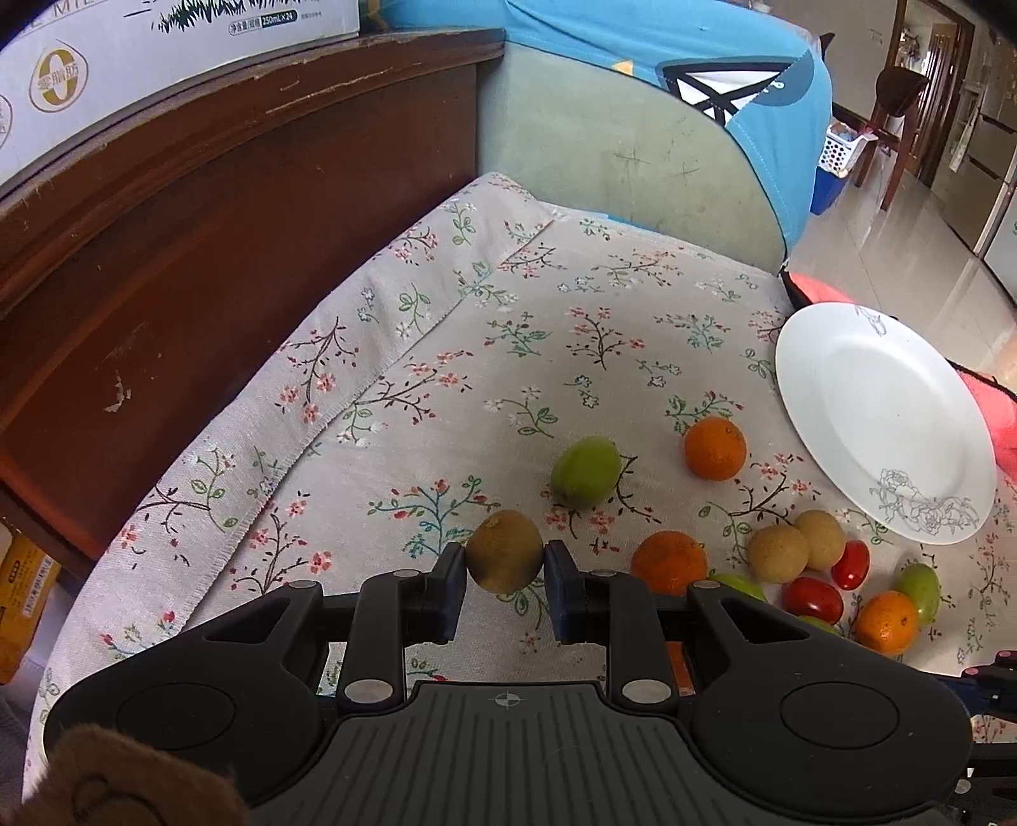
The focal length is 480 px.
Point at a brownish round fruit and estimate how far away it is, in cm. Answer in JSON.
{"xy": [506, 546], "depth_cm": 14.0}
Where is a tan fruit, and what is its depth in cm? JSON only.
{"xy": [778, 549], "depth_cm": 17.9}
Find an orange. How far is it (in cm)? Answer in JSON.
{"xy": [715, 443], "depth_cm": 21.2}
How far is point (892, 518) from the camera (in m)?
0.20
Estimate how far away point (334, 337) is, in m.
0.24
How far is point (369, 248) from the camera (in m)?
0.29
